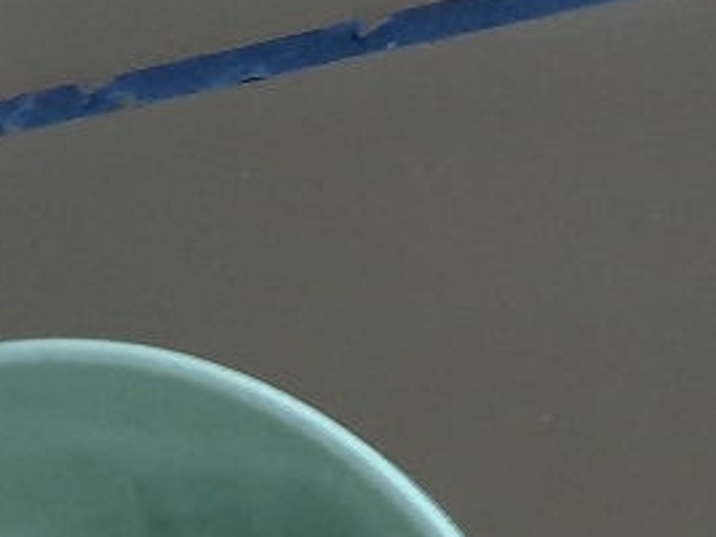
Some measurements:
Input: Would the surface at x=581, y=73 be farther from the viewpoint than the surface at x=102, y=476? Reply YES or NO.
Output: YES.
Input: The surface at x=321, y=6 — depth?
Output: 33.4 cm.
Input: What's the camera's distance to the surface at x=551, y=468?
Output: 30.9 cm.
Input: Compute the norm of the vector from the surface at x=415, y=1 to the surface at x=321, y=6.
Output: 2.6 cm.
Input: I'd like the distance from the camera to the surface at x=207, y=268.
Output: 33.9 cm.
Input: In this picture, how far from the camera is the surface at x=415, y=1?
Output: 32.6 cm.
